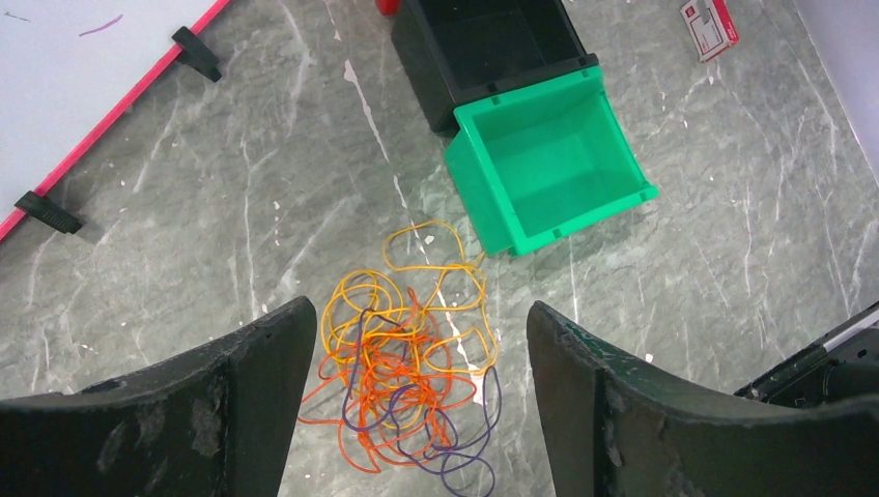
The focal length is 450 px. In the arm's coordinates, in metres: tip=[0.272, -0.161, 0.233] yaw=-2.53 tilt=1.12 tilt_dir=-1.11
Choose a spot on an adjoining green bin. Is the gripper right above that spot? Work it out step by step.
Adjoining green bin: pixel (544, 171)
Spot straight below the gripper: (351, 327)
Gap right in the picture: about 0.176 m
Gap up in the picture: about 0.151 m
Picture right, in the arm's axes = (cos(yaw), sin(yaw)) = (cos(-2.53), sin(-2.53)) = (-0.819, -0.574)
Picture up, in the arm's axes = (-sin(yaw), cos(yaw)) = (0.574, -0.819)
Move = gap right * picture right + gap up * picture up = 0.176 * (-0.819, -0.574) + 0.151 * (0.574, -0.819) = (-0.057, -0.225) m
Goal = tip + move = (0.272, -0.161) + (-0.057, -0.225) = (0.215, -0.386) m
Distance to move = sqrt((-0.057)^2 + (-0.225)^2) = 0.232 m
Lined up (within 0.02 m)? 0.232 >= 0.02, so no
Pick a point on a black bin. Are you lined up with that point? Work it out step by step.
Black bin: pixel (480, 47)
Spot straight below the gripper: (351, 327)
Gap right in the picture: about 0.110 m
Gap up in the picture: about 0.272 m
Picture right, in the arm's axes = (cos(yaw), sin(yaw)) = (cos(-2.53), sin(-2.53)) = (-0.819, -0.574)
Picture up, in the arm's axes = (-sin(yaw), cos(yaw)) = (0.574, -0.819)
Move = gap right * picture right + gap up * picture up = 0.110 * (-0.819, -0.574) + 0.272 * (0.574, -0.819) = (0.066, -0.286) m
Goal = tip + move = (0.272, -0.161) + (0.066, -0.286) = (0.338, -0.447) m
Distance to move = sqrt(0.066^2 + (-0.286)^2) = 0.294 m
Lined up (within 0.02 m)? 0.294 >= 0.02, so no
